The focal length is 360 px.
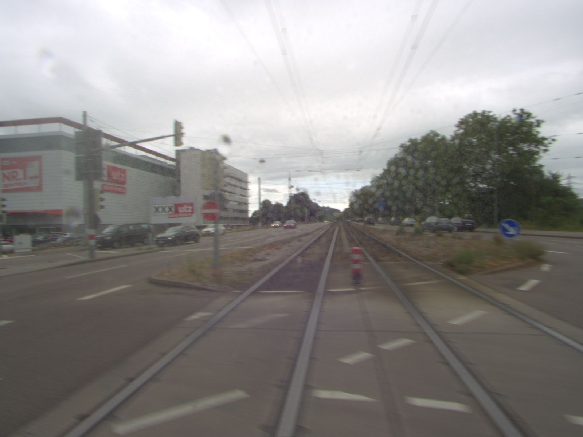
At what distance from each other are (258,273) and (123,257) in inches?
425

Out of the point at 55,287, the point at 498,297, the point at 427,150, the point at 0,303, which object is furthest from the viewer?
the point at 427,150

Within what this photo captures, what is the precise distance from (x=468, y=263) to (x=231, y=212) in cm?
661

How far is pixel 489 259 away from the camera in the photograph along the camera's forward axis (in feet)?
37.2

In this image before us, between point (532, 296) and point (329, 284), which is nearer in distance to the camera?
point (532, 296)

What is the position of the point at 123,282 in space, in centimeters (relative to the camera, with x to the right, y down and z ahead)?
(-438, 159, 925)

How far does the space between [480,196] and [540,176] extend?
775cm

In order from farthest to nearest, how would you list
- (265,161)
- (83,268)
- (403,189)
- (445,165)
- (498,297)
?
(403,189) → (445,165) → (265,161) → (83,268) → (498,297)

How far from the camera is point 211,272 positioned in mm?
9354

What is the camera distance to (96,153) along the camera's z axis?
1795cm

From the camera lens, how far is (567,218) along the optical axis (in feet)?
107

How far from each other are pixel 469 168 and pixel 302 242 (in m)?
28.1

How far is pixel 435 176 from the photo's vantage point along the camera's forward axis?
201ft

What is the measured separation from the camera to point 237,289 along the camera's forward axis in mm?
7747

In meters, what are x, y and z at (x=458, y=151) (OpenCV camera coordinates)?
(21.56, -8.28, 46.70)

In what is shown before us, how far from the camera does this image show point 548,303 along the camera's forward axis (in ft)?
19.8

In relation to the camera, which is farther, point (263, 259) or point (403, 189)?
point (403, 189)

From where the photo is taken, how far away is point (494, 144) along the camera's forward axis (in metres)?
47.4

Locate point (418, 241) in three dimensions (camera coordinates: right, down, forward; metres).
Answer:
(7.83, 1.40, 22.07)

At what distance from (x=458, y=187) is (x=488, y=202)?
32.8 feet

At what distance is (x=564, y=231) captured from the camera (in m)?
30.7

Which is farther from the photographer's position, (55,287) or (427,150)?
(427,150)

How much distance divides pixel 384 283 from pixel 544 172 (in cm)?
3934
